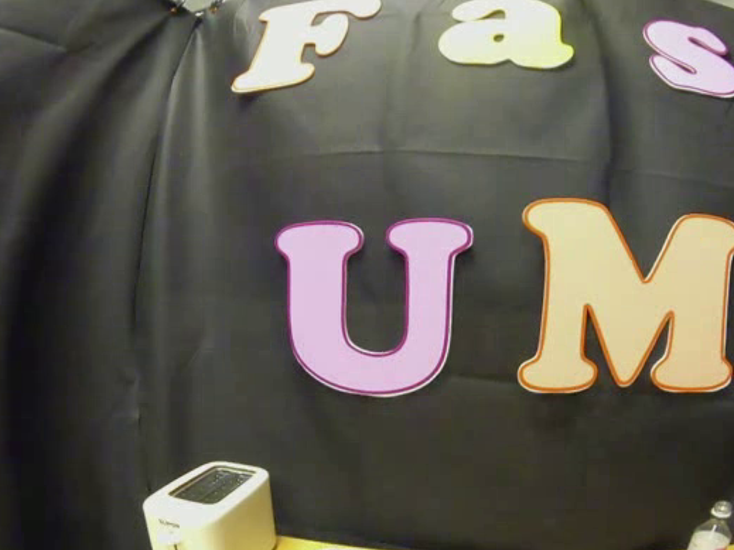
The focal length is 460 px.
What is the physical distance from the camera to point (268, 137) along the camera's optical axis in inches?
30.46

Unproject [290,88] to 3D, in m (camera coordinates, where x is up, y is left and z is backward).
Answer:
(0.402, 0.145, -0.775)

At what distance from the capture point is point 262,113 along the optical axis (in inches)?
30.91

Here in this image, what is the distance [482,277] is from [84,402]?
0.69 metres

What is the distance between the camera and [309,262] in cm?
72.0

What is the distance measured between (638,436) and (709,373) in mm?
159

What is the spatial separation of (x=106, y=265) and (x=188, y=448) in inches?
16.41

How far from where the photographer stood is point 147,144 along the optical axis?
0.82m

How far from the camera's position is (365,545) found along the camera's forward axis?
0.65 m

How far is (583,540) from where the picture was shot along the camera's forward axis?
554 millimetres

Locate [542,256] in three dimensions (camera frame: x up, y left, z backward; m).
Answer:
(0.037, -0.243, -0.604)

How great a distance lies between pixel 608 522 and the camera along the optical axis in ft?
1.80

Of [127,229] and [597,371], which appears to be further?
[127,229]

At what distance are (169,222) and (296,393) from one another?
1.441ft

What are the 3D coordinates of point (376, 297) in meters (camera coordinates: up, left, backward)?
(-0.038, -0.015, -0.681)

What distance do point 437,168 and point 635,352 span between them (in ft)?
1.38

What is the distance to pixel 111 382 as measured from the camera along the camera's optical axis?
0.71 m

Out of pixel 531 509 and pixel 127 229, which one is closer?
pixel 531 509

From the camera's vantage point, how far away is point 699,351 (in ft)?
1.74

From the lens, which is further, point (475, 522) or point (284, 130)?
point (284, 130)

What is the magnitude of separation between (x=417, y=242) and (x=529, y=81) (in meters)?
0.36
